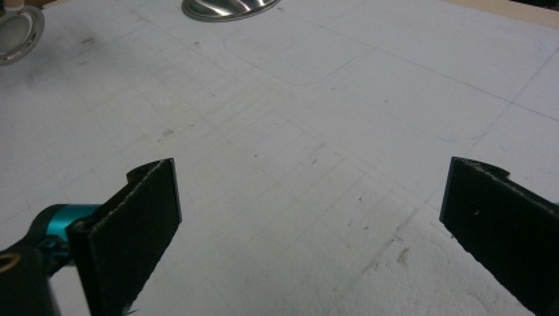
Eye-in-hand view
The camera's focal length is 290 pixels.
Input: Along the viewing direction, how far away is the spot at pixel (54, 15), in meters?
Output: Somewhere near 0.438m.
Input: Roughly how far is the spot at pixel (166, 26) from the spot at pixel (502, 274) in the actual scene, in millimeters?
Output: About 414mm, straight-line.
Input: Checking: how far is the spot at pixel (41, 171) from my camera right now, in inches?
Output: 9.1in from the camera.
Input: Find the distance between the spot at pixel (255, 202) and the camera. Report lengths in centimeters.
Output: Its depth is about 19.1cm.
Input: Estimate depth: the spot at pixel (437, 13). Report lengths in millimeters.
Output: I'd estimate 319mm.
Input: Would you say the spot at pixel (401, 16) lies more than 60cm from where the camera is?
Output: no
